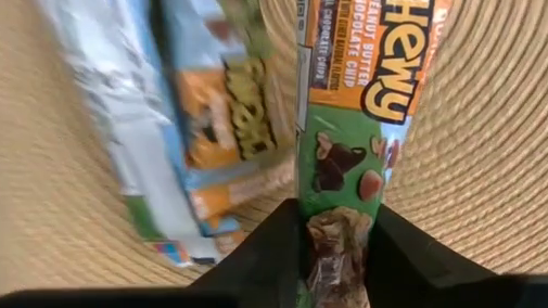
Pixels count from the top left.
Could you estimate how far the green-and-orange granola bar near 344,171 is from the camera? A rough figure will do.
Around 3 inches.
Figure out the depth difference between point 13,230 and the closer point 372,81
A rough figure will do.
Just about 3 inches.
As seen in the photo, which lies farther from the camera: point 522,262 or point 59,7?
My answer is point 522,262.
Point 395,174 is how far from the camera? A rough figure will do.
About 5 inches.
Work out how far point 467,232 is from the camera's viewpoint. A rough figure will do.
Point 467,232 sits about 5 inches away.
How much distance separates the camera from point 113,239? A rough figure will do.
I'd estimate 6 inches.
